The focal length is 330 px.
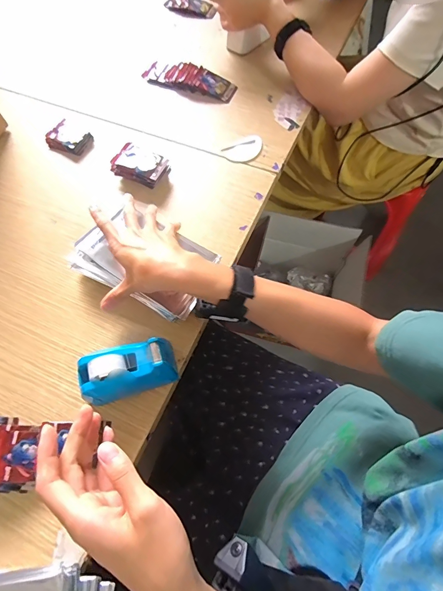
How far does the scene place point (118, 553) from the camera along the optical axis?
0.749ft

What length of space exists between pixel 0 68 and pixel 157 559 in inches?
40.09

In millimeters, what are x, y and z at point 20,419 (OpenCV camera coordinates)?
(-248, 153, 413)

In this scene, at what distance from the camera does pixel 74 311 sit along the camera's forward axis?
1.545ft

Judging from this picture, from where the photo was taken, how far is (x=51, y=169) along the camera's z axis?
572mm

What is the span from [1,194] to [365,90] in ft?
2.12

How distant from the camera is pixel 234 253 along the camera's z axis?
503 millimetres

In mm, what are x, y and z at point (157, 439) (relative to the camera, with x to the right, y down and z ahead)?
(-117, 265, 617)

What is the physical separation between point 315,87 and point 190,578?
2.358ft

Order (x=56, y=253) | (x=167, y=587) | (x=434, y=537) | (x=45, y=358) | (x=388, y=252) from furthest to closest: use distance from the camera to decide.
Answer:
1. (x=388, y=252)
2. (x=56, y=253)
3. (x=45, y=358)
4. (x=434, y=537)
5. (x=167, y=587)

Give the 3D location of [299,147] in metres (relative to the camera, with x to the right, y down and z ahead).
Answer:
(0.213, -0.401, 0.911)

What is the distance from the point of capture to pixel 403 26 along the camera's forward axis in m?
0.51

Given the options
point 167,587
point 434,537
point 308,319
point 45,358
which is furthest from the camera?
point 45,358

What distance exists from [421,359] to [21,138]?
71.6 cm

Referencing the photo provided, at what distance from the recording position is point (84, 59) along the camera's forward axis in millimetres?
765

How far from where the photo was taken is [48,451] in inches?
10.29

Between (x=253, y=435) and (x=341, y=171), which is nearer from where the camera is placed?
(x=253, y=435)

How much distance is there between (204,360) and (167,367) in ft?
0.65

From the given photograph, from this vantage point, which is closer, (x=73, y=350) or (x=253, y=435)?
(x=73, y=350)

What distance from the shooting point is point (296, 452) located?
0.50 metres

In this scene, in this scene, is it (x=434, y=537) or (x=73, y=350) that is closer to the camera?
(x=434, y=537)

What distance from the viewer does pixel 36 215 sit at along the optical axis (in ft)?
1.76

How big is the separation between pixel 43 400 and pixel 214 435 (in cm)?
26.7
